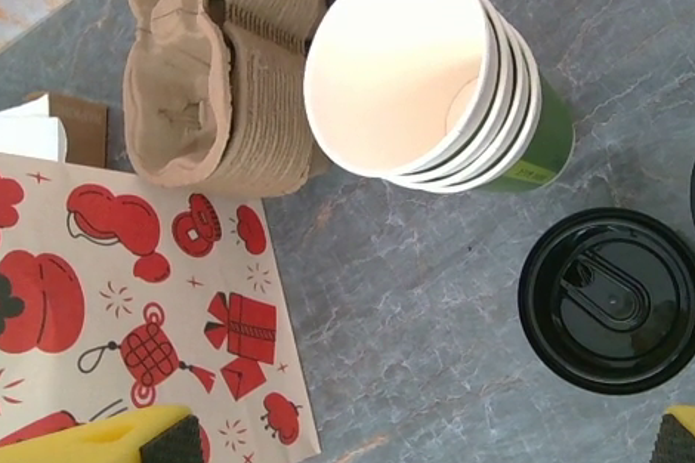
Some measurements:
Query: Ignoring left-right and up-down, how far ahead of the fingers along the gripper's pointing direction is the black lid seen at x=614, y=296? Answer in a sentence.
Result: Along the tool axis, the black lid seen at x=614, y=296 sits beyond the tool tip by 17.6 centimeters.
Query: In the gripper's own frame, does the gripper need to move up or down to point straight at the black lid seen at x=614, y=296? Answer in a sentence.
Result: To aim directly at the black lid seen at x=614, y=296, the end effector must shift, in its own frame, down.
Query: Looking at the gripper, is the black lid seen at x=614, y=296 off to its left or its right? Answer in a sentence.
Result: Compared with the jaws, the black lid seen at x=614, y=296 is off to the right.
